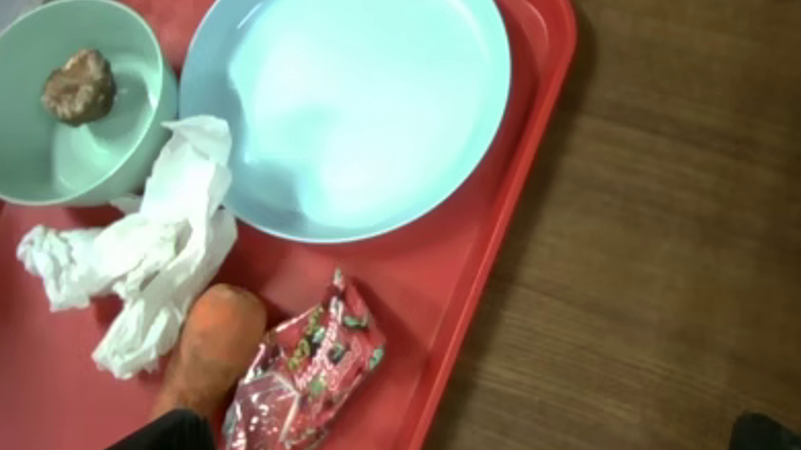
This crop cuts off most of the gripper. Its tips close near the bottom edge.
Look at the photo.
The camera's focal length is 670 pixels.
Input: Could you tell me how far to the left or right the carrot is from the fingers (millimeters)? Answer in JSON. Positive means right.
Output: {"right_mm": -116}
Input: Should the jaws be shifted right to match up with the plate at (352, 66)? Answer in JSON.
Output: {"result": false}
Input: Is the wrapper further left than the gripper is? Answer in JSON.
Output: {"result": true}
